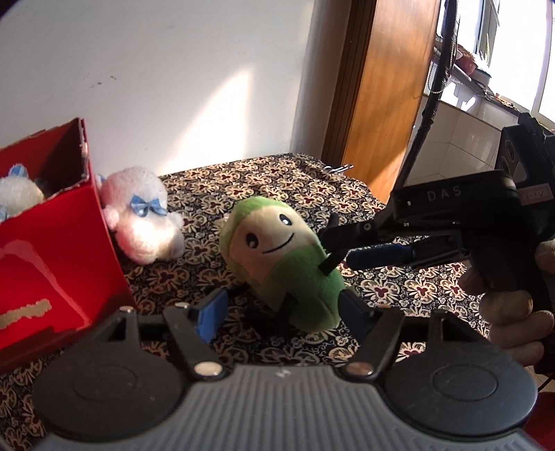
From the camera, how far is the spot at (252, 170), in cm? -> about 44cm
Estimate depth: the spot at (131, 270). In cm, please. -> about 23cm
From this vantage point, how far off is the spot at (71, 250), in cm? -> about 12cm
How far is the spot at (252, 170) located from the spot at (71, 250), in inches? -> about 14in
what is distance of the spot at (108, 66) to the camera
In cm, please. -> about 24cm
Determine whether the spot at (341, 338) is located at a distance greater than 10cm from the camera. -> yes
